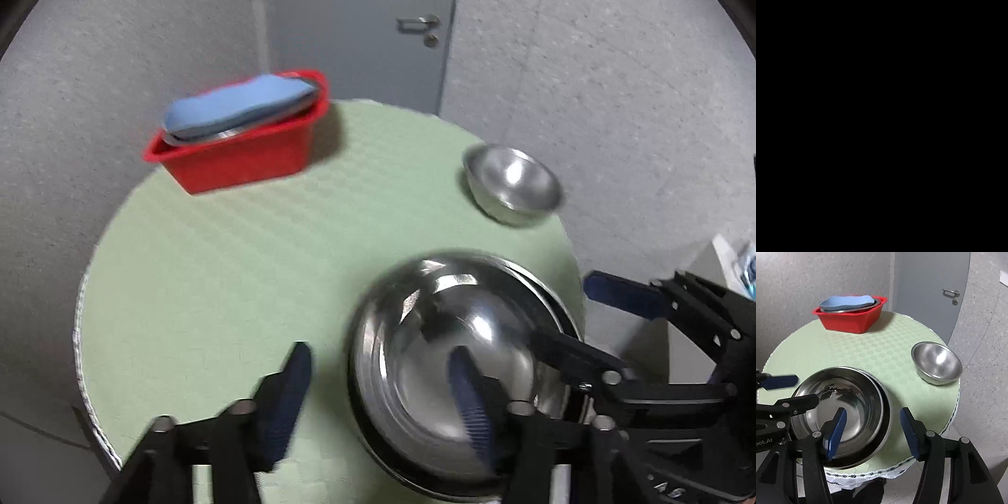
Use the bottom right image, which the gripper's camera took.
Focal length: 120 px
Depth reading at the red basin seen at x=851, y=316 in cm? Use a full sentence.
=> Measured from the camera, the red basin seen at x=851, y=316 is 29.7 cm away.
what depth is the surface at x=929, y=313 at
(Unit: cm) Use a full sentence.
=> The surface at x=929, y=313 sits 91.6 cm from the camera.
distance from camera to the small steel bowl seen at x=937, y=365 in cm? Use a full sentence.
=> From the viewpoint of this photo, the small steel bowl seen at x=937, y=365 is 26.8 cm away.
